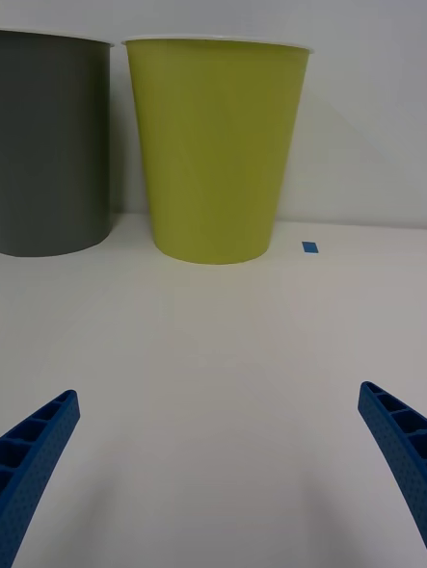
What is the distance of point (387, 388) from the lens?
281mm

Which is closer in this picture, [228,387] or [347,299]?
[228,387]

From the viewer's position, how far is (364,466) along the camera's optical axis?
222 millimetres

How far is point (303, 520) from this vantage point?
0.633ft

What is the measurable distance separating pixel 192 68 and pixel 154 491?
1.112 ft

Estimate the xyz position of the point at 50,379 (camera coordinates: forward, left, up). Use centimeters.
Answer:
(27.5, 11.9, -7.0)

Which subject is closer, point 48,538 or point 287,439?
point 48,538

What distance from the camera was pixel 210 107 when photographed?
1.183ft

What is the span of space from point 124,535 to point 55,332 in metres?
0.189

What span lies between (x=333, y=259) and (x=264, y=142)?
0.179 metres

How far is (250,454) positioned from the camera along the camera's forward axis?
227mm

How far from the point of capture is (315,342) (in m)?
0.329

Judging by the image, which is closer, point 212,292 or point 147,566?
point 147,566

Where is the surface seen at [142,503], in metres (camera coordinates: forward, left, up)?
(0.198, 0.038, -0.117)

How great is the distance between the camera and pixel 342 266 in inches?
18.43

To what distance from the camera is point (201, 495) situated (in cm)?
20.3

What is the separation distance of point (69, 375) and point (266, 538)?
0.570ft
